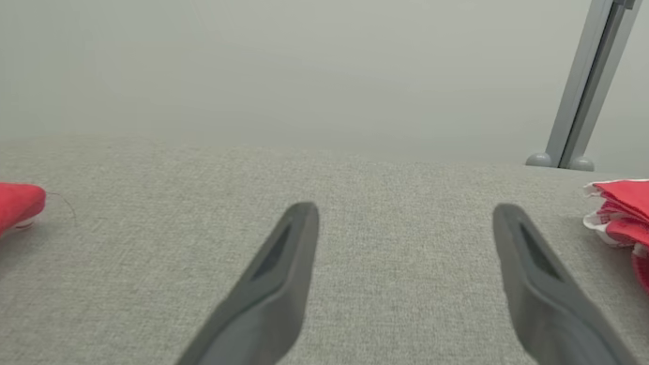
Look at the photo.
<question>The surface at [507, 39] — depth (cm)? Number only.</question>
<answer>60.1</answer>
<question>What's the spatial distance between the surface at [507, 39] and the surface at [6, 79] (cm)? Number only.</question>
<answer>73.4</answer>
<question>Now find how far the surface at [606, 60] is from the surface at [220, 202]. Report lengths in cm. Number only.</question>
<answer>57.0</answer>
